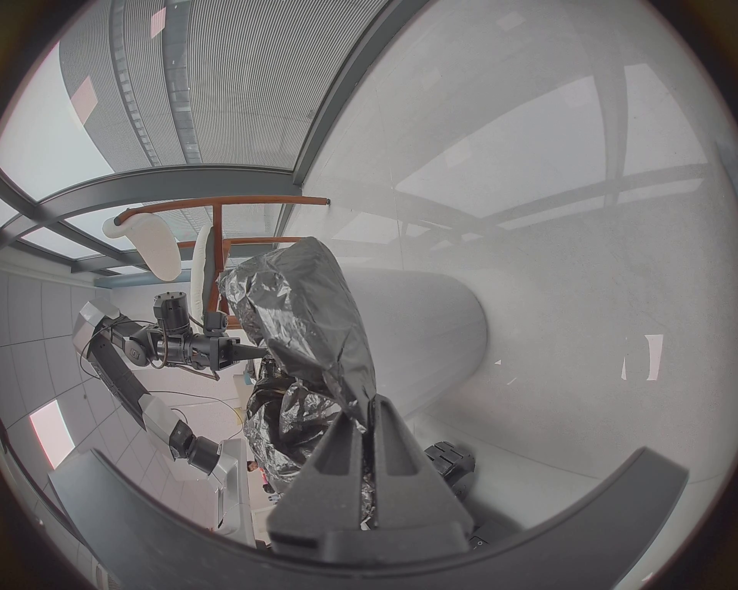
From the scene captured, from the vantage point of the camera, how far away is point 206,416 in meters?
2.679

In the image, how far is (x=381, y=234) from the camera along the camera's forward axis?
0.418 meters

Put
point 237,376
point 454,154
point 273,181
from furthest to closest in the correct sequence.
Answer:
point 237,376 > point 273,181 > point 454,154

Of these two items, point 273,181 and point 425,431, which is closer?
point 425,431

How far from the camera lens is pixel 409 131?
30.2 centimetres

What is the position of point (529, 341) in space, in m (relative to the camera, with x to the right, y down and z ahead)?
(0.190, 0.055, 0.189)

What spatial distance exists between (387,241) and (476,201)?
0.668 ft

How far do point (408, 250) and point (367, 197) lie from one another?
194mm

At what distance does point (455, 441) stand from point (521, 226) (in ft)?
1.138

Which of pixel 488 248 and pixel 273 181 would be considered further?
pixel 273 181

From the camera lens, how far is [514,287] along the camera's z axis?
204 mm

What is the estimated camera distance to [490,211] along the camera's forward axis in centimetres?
21.6

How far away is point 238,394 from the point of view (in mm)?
2783

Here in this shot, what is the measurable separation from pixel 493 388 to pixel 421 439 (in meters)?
0.224

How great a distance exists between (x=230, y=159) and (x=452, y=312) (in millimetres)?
1190

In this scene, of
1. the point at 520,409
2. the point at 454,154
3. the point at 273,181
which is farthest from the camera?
the point at 273,181

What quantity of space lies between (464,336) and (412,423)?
11.58 inches

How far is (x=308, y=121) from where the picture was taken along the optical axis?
2.093 ft

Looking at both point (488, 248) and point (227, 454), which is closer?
point (488, 248)

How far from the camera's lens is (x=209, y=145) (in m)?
0.623

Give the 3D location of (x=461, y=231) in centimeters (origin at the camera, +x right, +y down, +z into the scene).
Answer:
(13.3, -8.9, 25.8)

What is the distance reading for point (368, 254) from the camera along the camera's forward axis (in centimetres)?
47.3

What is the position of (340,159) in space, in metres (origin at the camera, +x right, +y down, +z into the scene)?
(-0.085, -0.434, 0.567)
